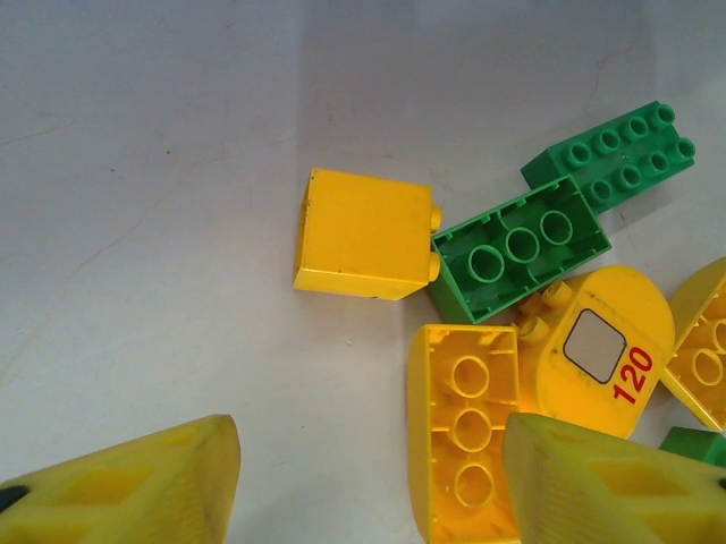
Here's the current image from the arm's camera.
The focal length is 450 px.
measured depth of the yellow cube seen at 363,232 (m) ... 0.13
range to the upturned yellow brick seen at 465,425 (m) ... 0.14
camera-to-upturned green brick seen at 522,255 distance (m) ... 0.16
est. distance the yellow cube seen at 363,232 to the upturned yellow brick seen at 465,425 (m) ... 0.07
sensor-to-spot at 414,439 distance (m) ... 0.14
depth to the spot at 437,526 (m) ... 0.13
